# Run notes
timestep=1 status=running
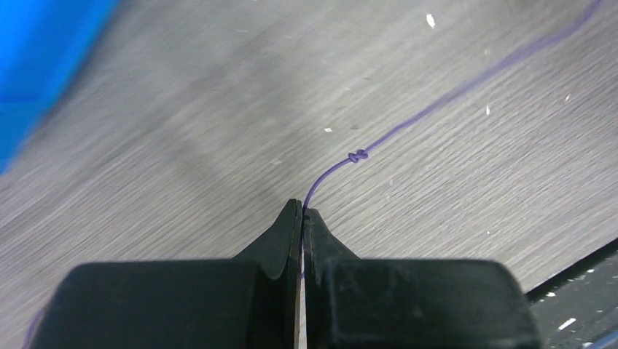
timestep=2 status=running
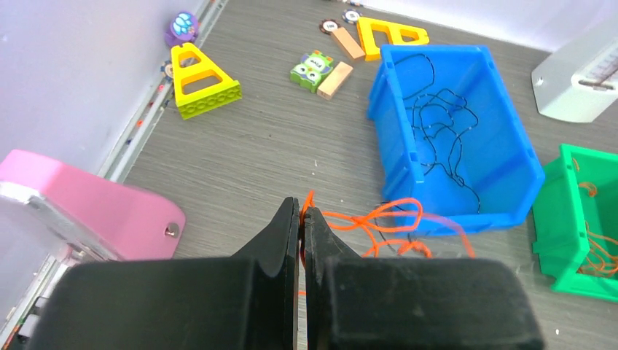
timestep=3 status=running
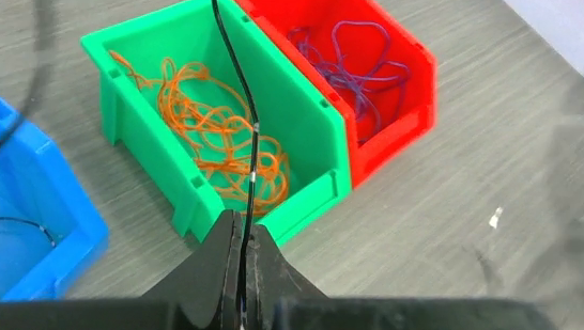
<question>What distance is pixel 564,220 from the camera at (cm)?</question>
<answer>46.6</answer>
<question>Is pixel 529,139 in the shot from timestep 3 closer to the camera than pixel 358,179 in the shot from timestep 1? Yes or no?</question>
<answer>No.</answer>
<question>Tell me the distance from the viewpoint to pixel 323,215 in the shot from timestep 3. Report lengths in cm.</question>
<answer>37.6</answer>
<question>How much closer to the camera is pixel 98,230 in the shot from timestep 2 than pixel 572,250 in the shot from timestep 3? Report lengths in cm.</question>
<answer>19.2</answer>
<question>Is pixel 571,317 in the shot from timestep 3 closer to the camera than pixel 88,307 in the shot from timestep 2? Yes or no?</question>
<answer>No.</answer>
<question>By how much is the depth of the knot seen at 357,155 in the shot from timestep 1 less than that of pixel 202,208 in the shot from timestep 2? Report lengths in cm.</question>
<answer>22.9</answer>
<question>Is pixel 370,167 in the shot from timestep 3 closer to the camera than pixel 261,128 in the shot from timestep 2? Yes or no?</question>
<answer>Yes.</answer>
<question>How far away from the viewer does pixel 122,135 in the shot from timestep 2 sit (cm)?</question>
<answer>49.4</answer>
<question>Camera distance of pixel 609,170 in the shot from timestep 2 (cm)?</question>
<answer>42.2</answer>
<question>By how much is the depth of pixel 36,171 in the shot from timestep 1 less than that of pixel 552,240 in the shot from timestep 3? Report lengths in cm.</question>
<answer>27.7</answer>
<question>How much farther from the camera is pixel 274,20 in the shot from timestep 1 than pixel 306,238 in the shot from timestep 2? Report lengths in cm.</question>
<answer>6.0</answer>
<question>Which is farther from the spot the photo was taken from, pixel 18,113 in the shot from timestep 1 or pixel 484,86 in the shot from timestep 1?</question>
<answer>pixel 484,86 in the shot from timestep 1</answer>
